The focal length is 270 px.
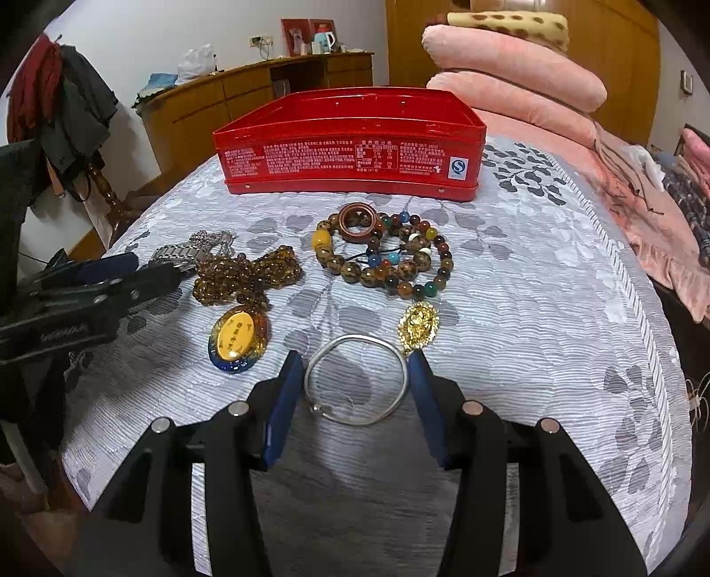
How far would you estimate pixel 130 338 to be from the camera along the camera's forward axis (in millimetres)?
136

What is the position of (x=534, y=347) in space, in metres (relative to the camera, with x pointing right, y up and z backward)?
(0.095, -0.030, -0.121)

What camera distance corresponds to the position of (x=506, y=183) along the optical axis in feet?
0.774

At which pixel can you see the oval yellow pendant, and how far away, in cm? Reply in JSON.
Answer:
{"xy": [238, 340], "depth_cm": 12.8}

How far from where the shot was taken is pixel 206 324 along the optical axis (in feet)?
0.470

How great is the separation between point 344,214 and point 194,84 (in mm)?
1570

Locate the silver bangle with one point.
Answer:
(357,384)

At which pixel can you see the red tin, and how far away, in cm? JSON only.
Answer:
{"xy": [351, 151], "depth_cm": 19.7}

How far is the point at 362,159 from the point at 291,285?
0.119 m

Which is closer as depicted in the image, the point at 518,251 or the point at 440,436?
the point at 440,436

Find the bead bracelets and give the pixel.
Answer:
(386, 258)

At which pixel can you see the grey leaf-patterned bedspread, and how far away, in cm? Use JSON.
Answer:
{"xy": [533, 311], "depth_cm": 13.6}

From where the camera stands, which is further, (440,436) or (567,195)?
(567,195)

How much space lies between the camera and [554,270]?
0.508 feet

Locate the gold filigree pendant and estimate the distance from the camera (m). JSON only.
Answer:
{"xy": [418, 326], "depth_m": 0.133}

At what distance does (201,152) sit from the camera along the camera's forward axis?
4.048 feet

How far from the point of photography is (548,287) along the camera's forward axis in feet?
0.479

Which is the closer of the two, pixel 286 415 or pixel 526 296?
pixel 286 415

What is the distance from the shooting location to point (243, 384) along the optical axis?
11.9cm

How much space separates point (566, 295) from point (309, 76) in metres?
2.444

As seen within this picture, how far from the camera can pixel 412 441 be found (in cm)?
9.9

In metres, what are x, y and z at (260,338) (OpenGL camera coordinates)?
(-0.049, -0.024, -0.131)

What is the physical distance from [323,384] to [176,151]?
1638 mm
